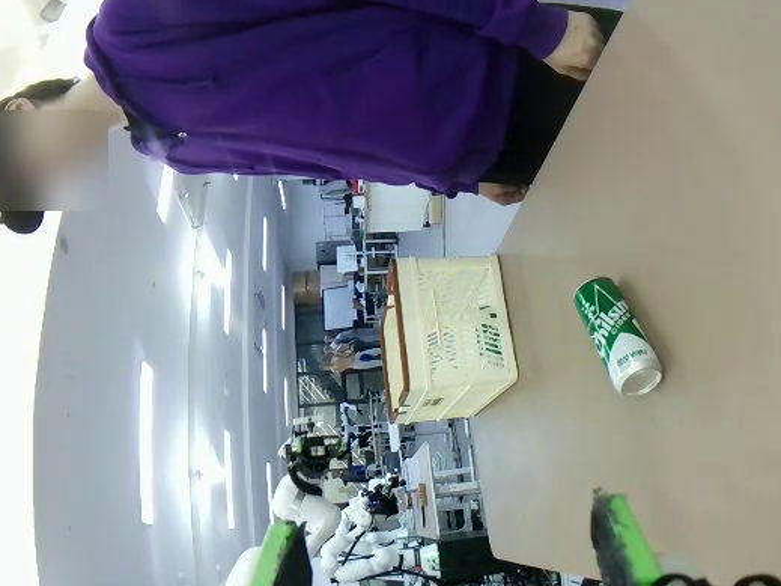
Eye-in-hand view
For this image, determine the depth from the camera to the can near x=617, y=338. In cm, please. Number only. 53.1
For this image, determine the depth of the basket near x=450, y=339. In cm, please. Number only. 95.7
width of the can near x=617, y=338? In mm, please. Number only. 51
